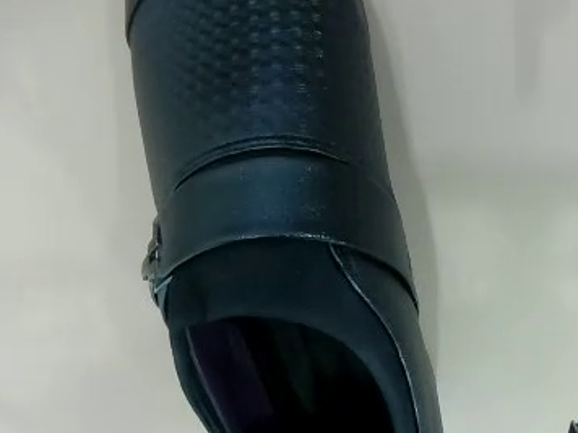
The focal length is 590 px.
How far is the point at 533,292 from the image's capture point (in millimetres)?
219

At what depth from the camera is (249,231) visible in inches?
5.45

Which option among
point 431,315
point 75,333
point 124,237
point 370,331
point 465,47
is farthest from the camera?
point 75,333

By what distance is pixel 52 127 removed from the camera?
9.87 inches

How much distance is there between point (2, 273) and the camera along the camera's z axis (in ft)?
0.93

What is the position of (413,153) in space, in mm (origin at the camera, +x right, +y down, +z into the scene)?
(46, -24, 216)

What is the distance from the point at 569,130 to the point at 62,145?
0.21 meters

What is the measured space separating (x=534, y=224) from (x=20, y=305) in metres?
0.25

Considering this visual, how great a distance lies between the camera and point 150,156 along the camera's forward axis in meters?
0.18

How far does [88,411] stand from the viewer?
29.5 cm

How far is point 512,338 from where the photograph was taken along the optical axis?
22.6 cm

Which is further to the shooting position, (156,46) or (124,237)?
(124,237)

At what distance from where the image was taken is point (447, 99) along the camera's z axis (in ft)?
0.68

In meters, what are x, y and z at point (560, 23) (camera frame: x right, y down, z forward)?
(0.096, -0.072, 0.189)

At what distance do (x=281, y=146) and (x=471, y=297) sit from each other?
11.9cm

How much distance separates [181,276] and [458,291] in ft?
0.41

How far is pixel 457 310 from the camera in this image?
0.750 feet

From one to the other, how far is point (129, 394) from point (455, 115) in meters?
0.21

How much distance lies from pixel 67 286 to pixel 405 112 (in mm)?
178

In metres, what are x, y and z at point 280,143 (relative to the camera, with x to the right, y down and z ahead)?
(-0.002, -0.018, 0.148)

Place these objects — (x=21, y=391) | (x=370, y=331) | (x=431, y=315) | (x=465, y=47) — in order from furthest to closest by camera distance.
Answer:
(x=21, y=391), (x=431, y=315), (x=465, y=47), (x=370, y=331)

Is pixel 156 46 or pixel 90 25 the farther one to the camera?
pixel 90 25

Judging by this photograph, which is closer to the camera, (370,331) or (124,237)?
(370,331)
